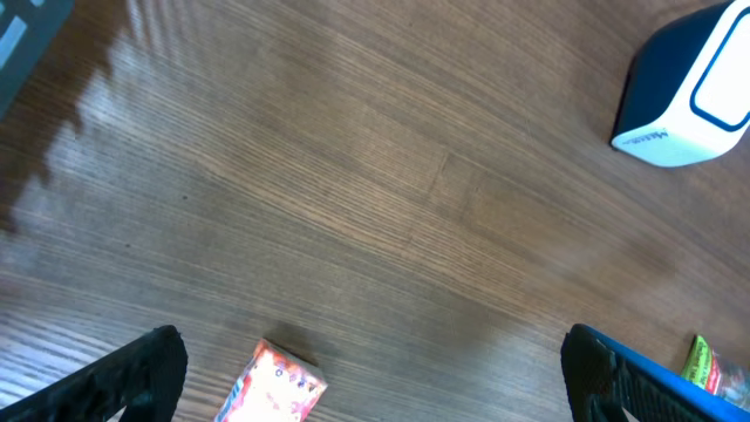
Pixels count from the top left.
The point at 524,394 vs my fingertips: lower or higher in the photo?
lower
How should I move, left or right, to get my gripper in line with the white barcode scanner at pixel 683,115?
right
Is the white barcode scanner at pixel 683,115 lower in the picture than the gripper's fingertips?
no
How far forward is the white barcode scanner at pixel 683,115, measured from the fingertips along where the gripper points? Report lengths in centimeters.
24.2 centimeters
